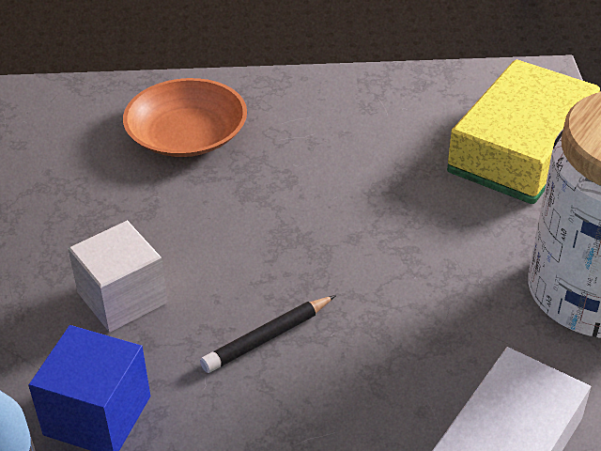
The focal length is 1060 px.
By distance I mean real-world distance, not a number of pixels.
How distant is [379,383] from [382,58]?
1.424 metres

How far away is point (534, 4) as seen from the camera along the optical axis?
82.47 inches

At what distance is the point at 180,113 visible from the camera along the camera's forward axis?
2.561 ft

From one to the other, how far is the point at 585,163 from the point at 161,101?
0.345 meters

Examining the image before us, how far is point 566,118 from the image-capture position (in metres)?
0.575

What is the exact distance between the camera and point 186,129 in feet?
2.514

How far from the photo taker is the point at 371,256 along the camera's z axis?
0.674 meters

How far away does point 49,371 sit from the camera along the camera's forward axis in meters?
0.550

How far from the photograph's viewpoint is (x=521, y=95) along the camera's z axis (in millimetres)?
736

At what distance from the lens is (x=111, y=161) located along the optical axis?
0.747 meters

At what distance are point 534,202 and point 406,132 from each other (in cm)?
11.2

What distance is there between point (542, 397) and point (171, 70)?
1.353ft

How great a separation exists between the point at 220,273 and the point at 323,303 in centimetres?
7.2

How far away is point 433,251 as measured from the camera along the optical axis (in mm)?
677

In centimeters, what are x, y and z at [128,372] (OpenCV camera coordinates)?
(-9.0, 7.7, 55.3)

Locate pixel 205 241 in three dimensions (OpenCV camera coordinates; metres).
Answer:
(-0.062, 0.010, 0.686)

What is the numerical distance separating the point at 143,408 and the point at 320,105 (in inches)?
11.77

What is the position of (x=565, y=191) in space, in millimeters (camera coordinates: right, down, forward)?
(141, -18, 570)
